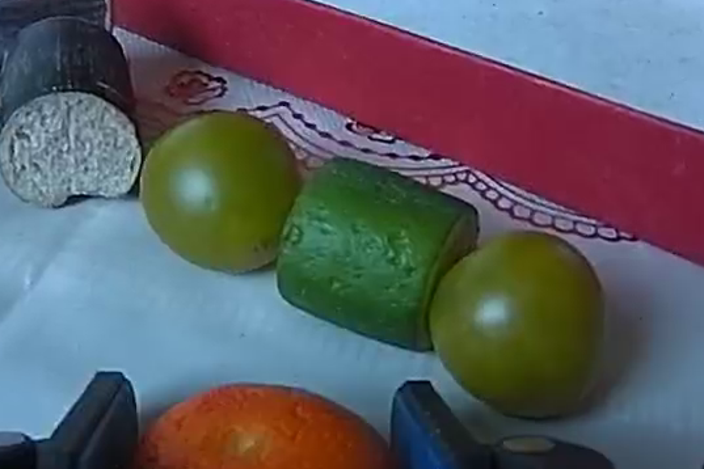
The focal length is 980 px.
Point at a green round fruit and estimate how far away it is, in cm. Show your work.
Position in the image: (216, 176)
Edges: (191, 261), (243, 114)
Apparent span = √((243 - 191)² + (261 - 114)²) = 156 px
Physical span ≈ 3.2 cm
Depth = focal length · physical span / apparent span = 980 · 3.2 / 156 = 20.1 cm
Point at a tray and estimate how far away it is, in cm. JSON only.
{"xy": [618, 39], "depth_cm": 30.3}
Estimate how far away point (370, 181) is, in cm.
19.0
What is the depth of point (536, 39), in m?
0.30
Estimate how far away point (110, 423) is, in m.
0.12
